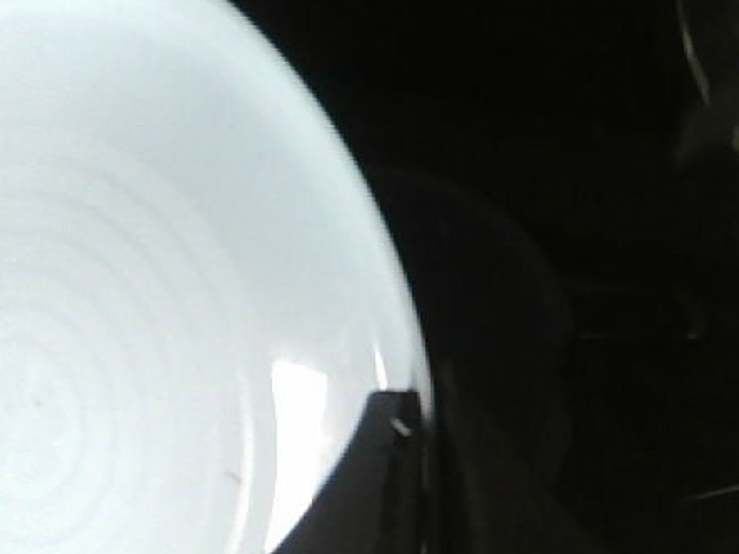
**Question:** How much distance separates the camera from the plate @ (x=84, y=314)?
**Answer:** Roughly 14.5 cm.

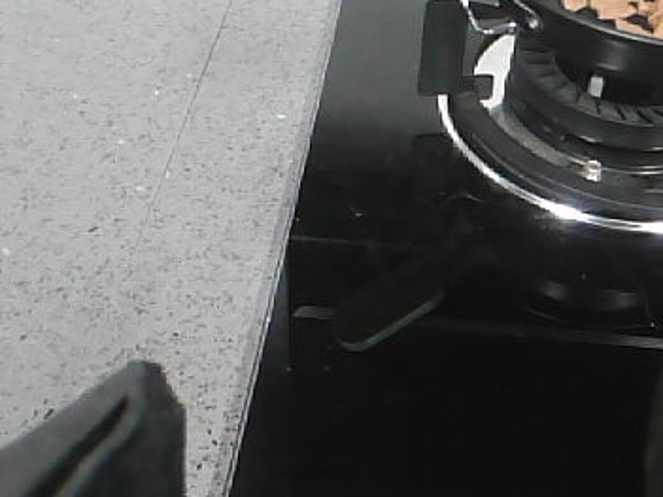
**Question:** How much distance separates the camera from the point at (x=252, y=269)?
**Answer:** Roughly 38.7 cm.

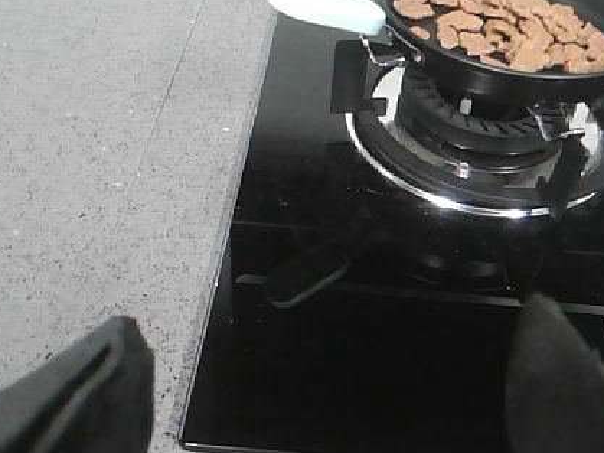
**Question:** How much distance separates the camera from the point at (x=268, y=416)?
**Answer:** Roughly 31.2 cm.

